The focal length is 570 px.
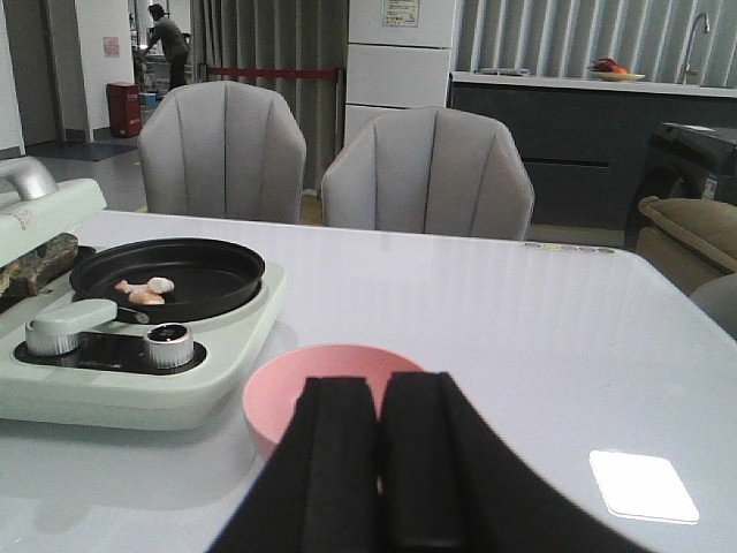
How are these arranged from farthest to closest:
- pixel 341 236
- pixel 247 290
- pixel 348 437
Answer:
pixel 341 236 > pixel 247 290 > pixel 348 437

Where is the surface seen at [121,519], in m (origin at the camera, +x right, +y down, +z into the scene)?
(-0.148, 0.155, 0.347)

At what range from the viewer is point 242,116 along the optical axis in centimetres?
178.6

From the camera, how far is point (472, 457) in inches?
3.20

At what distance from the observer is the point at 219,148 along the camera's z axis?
179.9 cm

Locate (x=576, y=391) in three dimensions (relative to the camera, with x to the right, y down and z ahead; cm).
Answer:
(18.9, 11.4, 51.0)

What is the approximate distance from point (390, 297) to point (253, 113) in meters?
1.27

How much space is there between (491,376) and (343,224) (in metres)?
0.83

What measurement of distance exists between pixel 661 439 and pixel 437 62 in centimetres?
296.2

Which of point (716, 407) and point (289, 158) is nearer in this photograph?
point (716, 407)

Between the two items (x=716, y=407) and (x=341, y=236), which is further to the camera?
(x=341, y=236)

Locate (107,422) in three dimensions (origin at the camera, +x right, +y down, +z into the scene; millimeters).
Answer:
(-174, 108, 387)

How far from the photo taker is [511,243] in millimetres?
905

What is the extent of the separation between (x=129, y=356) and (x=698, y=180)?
187.1cm

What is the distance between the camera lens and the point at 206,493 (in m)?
0.37

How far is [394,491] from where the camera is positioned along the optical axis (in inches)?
3.20

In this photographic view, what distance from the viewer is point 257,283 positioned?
50.2 cm

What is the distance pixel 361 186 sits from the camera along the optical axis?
1333mm

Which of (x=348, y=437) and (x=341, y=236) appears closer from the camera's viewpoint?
(x=348, y=437)

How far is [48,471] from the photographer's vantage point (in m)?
0.38

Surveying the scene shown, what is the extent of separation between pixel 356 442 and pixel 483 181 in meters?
1.27

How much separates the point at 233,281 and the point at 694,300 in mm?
609

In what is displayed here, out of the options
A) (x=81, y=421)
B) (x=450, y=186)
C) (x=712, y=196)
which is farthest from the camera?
(x=712, y=196)
